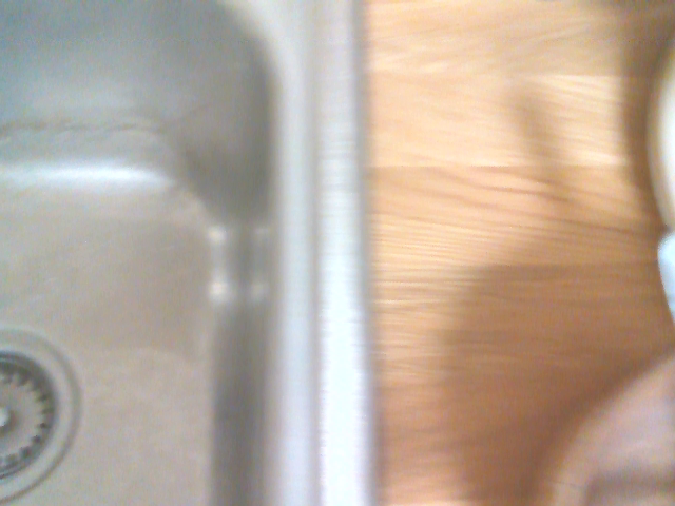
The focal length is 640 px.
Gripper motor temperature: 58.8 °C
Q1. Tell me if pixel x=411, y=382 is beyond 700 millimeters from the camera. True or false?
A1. false

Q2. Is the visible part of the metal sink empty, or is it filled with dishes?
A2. The visible part of the sink is empty.

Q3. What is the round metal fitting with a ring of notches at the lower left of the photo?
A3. It is a sink drain with a strainer.

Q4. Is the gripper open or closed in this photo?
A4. It cannot be determined.

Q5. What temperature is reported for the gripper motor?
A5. The reported gripper motor temperature is 58.8 °C.

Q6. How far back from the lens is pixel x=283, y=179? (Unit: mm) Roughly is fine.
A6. From the lens, pixel x=283, y=179 is about 291 millimeters away.

